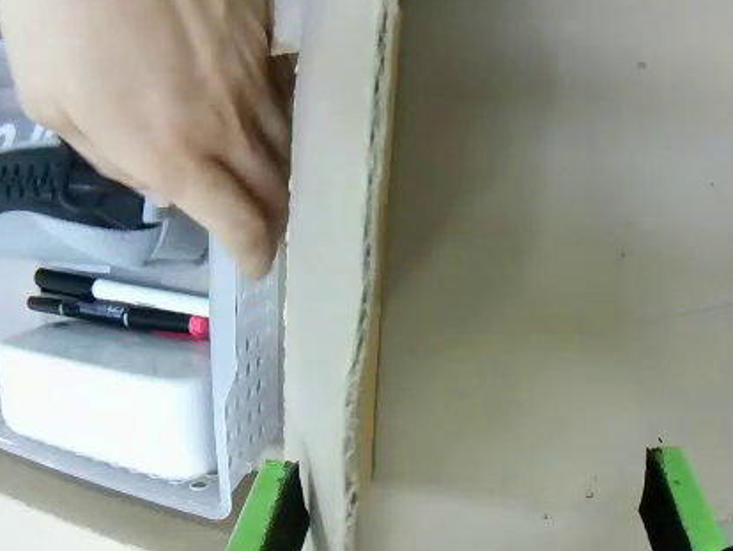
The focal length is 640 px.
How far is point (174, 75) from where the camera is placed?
0.624ft

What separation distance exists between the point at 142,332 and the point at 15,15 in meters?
0.194

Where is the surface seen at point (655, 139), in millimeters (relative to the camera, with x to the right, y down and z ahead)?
(127, -62, 260)

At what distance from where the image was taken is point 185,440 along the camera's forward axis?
0.897ft

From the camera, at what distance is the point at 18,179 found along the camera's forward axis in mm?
264

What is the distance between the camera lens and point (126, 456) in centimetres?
28.2

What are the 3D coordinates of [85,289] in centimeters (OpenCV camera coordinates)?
(-16.2, 0.7, 34.6)

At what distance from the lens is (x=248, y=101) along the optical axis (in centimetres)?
20.5

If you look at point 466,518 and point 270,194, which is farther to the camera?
point 466,518

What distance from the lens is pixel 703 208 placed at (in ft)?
0.846

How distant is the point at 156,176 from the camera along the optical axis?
0.203m

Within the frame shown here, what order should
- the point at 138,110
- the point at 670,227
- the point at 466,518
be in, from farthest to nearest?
the point at 466,518, the point at 670,227, the point at 138,110

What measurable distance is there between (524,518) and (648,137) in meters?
0.198

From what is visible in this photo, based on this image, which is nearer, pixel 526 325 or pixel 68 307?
pixel 526 325

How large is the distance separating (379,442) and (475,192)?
13.6 cm

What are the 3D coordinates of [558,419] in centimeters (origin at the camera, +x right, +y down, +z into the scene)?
(9.2, 6.9, 29.4)

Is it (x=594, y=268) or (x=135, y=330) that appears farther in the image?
(x=135, y=330)

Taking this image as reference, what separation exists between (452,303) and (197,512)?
15.6cm

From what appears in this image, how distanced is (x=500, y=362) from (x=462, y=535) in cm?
10.0

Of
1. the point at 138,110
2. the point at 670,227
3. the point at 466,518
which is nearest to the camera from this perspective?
the point at 138,110

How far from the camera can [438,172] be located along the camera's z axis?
11.55 inches

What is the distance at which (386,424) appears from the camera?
322 mm

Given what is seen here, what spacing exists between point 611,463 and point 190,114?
24.5cm
